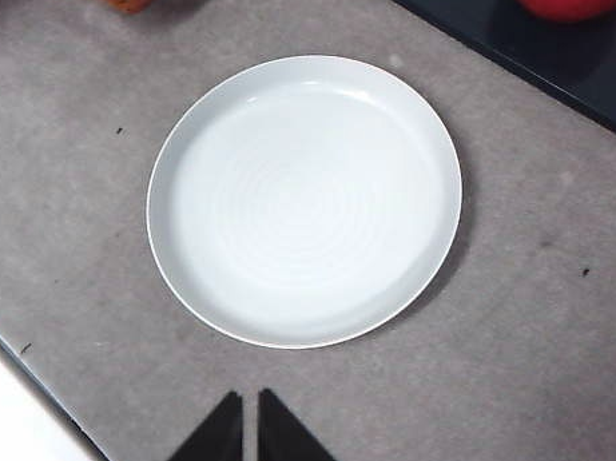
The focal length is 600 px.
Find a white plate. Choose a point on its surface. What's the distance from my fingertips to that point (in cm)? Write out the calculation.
Where the fingertips would meet: at (252, 410), depth ≈ 12.3 cm
White plate: at (306, 187), depth ≈ 37.1 cm
Ahead = object depth − fingertip depth = 37.1 − 12.3 = 24.8 cm
Right of the fingertips ≈ 3.6 cm
Down from the fingertips ≈ -7.8 cm
Total distance = √(ahead² + right² + down²) = √(24.8² + 3.6² + (-7.8)²) = 26.2 cm
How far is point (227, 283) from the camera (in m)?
0.364
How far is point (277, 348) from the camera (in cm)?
34.9
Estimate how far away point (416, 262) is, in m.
0.340
